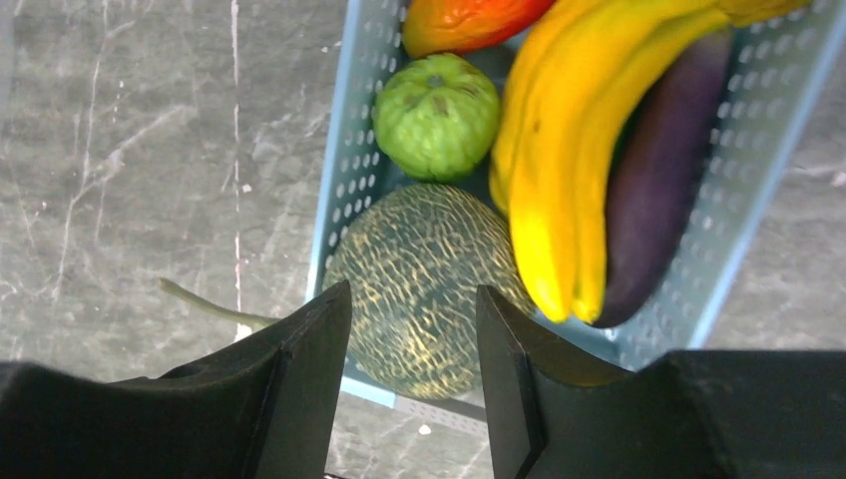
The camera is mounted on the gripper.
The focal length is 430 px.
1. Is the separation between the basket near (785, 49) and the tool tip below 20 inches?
Yes
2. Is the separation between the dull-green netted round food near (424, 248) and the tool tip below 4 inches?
Yes
